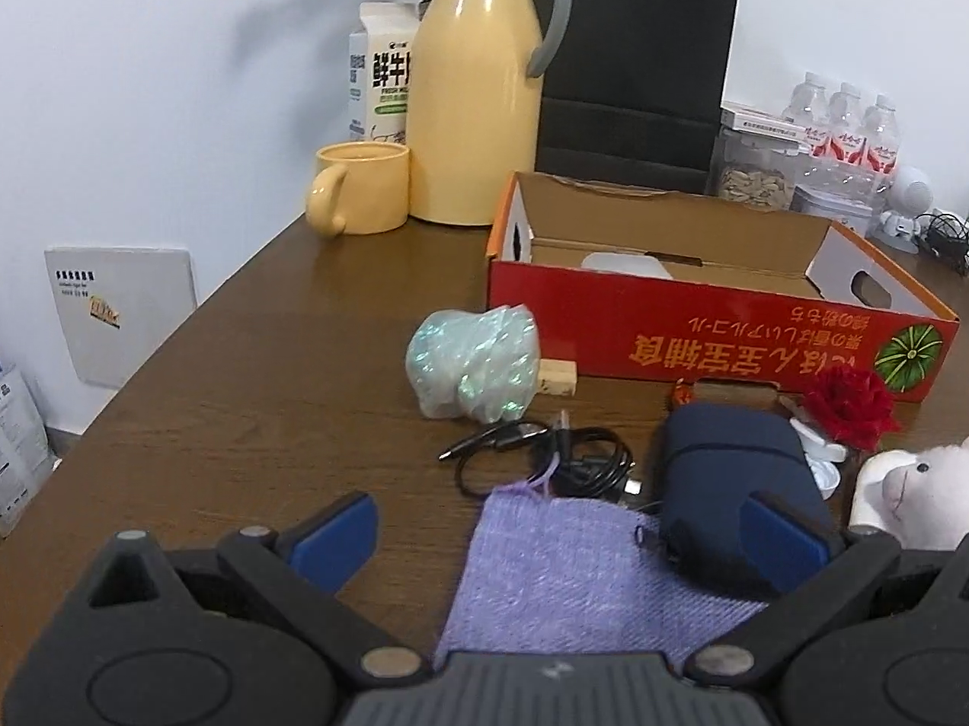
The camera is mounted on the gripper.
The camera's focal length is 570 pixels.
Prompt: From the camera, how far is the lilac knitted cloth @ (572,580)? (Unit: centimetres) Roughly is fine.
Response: 19 cm

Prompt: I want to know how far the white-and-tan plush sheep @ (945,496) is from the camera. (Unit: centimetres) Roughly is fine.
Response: 21 cm

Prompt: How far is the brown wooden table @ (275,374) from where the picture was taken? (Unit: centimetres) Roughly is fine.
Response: 31 cm

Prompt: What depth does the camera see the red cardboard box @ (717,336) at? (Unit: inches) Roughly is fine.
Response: 13 in

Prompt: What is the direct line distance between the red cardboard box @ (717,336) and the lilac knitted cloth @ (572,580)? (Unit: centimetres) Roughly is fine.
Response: 19 cm

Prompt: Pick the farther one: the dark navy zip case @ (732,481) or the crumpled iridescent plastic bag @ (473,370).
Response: The crumpled iridescent plastic bag

